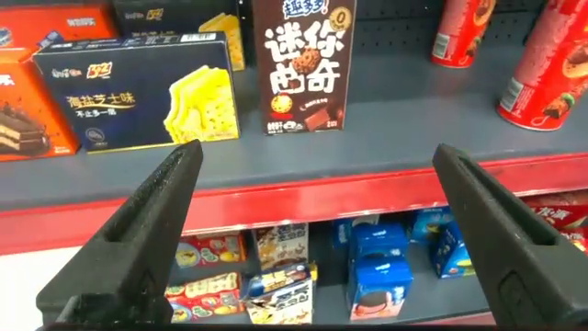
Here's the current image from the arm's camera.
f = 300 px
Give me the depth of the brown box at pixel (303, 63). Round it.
Relative to the camera, the brown box at pixel (303, 63) sits at a depth of 29 centimetres.
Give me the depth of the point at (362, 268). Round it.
Relative to the camera, the point at (362, 268) sits at a depth of 52 centimetres.
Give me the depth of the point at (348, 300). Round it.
Relative to the camera, the point at (348, 300) sits at a depth of 57 centimetres.
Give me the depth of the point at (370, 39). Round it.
Relative to the camera, the point at (370, 39) sits at a depth of 51 centimetres.
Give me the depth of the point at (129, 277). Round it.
Relative to the camera, the point at (129, 277) sits at a depth of 7 centimetres.
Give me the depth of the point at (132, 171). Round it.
Relative to the camera, the point at (132, 171) sits at a depth of 29 centimetres.
